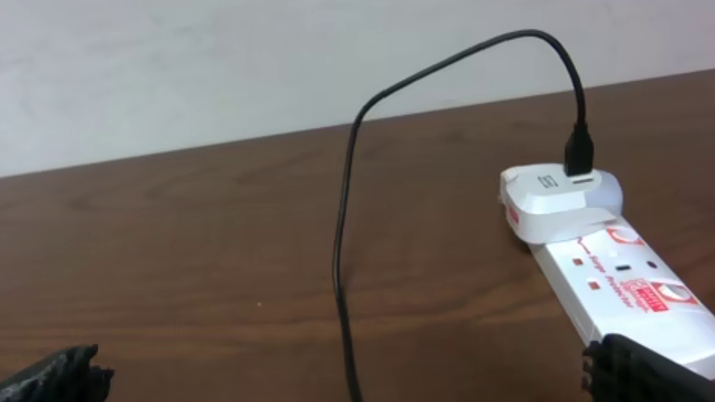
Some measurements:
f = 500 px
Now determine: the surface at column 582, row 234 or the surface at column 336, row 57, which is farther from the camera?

the surface at column 336, row 57

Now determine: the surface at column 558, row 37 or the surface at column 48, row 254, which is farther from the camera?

the surface at column 558, row 37

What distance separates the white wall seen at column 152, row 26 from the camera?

55.1 centimetres

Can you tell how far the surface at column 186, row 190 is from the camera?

53.3 centimetres

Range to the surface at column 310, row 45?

57.1 centimetres

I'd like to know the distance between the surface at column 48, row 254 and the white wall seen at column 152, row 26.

27.3 centimetres

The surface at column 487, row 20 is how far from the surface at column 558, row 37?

8.5 centimetres

